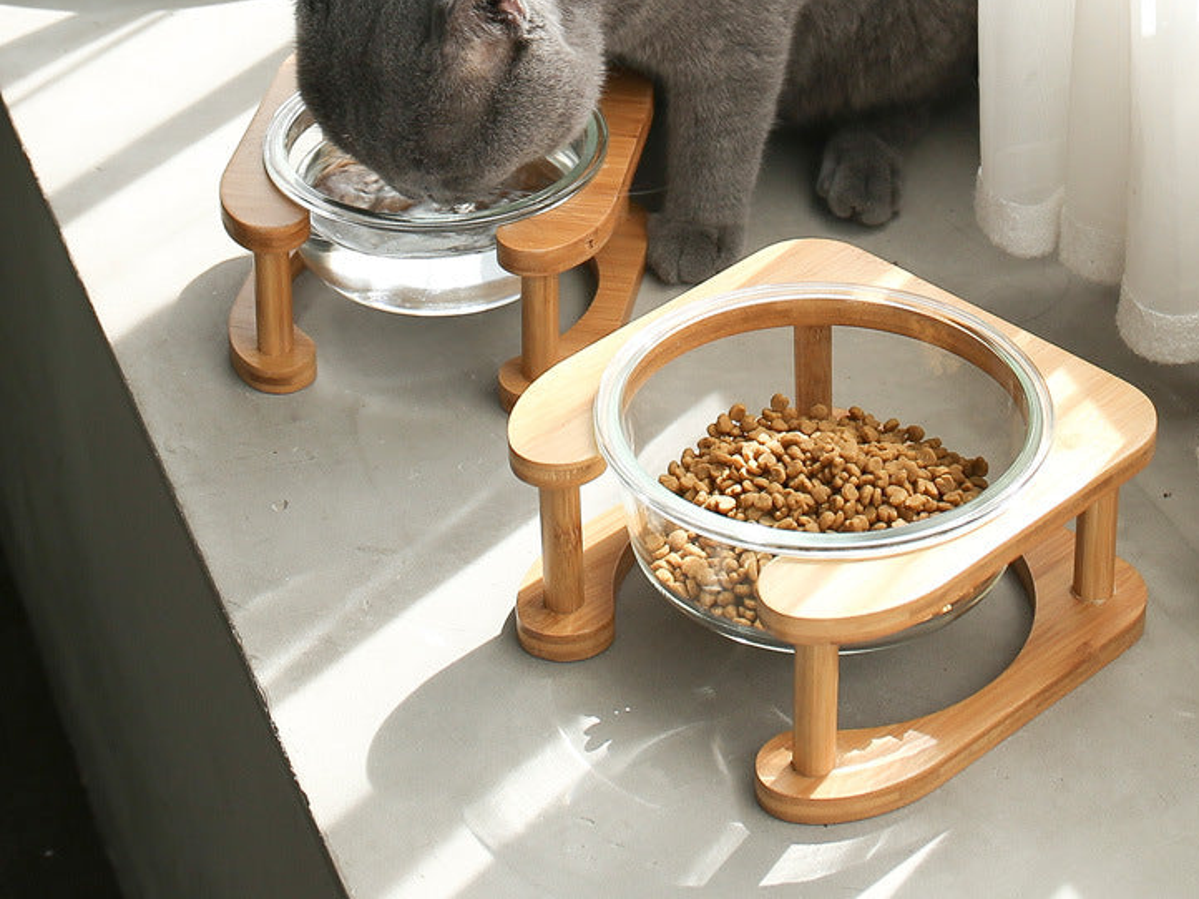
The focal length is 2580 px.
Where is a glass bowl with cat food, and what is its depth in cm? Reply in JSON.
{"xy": [811, 452], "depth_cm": 78.9}
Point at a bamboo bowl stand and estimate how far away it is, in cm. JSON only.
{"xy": [867, 589], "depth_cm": 71.3}
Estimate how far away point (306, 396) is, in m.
0.909
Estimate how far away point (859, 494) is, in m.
0.770
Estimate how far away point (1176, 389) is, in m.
0.909
